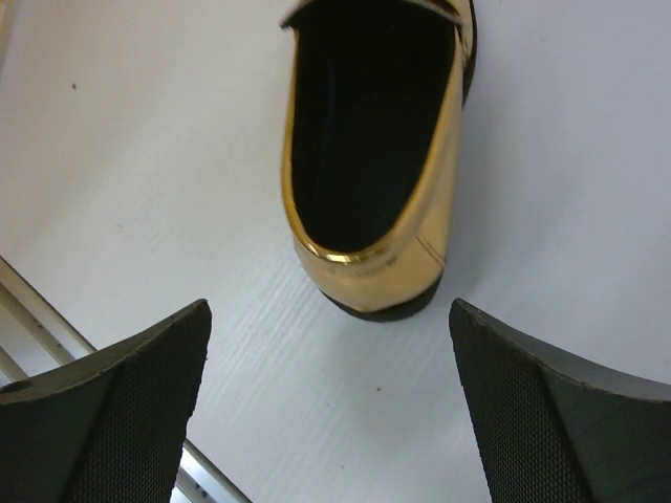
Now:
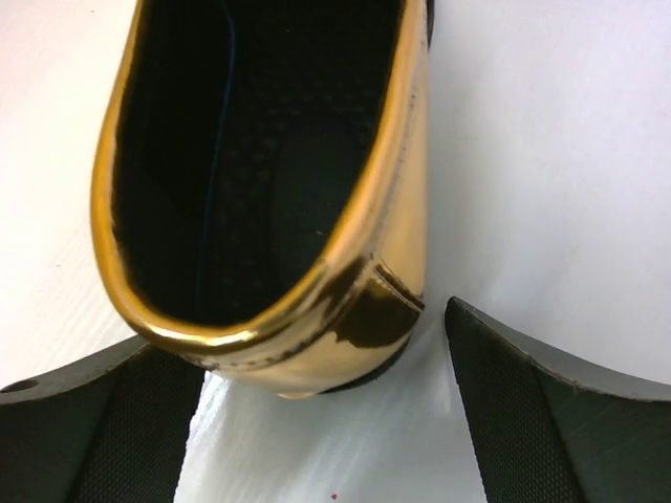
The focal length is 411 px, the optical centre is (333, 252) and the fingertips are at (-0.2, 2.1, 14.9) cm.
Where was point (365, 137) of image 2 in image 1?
[416, 161]
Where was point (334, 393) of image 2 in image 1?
[384, 324]
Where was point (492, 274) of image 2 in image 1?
[491, 264]
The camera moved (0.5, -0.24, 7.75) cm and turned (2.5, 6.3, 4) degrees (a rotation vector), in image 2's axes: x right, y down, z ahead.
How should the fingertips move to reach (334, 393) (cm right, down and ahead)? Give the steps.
Match in image 1: (384, 324)
Lens distortion: small
With the camera's turn undone = (384, 324) rotated by (-2.5, -6.3, -4) degrees = (344, 340)
Shift in y = 340 - 393 = -53 px
Pixels from centre = 340 - 252 = 88 px
Depth = (focal length × move down - pixels from centre × move ahead) / shift = (411 × (-0.24) - 88 × 7.75) / (-53) = (-98.64 - 682) / (-53) = -780.64 / (-53) = 14.7 cm
Right of the camera = (x - centre x) × depth / focal length = (334 - 333) × 14.7 / 411 = 0.0 cm
Down from the camera = (y - centre y) × depth / focal length = (393 - 252) × 14.7 / 411 = 5.0 cm
From the fingertips = (right, down, depth) - fingertips = (0.0, 5.0, 14.7) - (-0.2, 2.1, 14.9) = (0.2, 2.9, -0.2) cm
Between the fingers? maybe
